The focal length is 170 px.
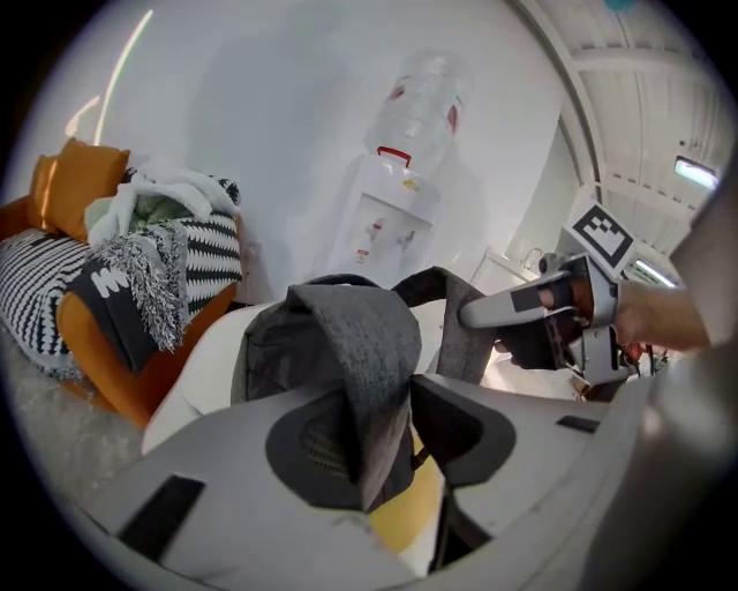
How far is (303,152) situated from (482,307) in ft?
2.384

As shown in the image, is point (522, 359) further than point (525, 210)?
No

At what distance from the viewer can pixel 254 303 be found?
2.411 ft

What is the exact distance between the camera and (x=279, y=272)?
0.710m

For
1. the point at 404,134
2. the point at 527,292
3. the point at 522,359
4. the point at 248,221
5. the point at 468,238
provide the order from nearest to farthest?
the point at 527,292, the point at 522,359, the point at 404,134, the point at 248,221, the point at 468,238

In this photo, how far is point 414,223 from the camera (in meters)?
0.473

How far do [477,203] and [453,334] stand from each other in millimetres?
988

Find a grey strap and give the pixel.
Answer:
(363, 346)

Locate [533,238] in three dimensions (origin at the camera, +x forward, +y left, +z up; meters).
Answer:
(1.205, -1.387, 0.464)

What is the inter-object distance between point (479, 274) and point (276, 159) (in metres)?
1.272

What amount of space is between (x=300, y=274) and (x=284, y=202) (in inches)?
12.26

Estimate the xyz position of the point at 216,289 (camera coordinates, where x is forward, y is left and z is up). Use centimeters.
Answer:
(35.6, 41.6, 0.3)

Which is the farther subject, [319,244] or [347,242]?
[319,244]

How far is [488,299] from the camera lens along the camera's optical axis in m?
0.141

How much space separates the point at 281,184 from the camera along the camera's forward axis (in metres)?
0.541

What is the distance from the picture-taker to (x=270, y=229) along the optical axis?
0.608 metres

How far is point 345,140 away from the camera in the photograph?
1.722 ft

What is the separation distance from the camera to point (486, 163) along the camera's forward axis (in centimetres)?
71.6
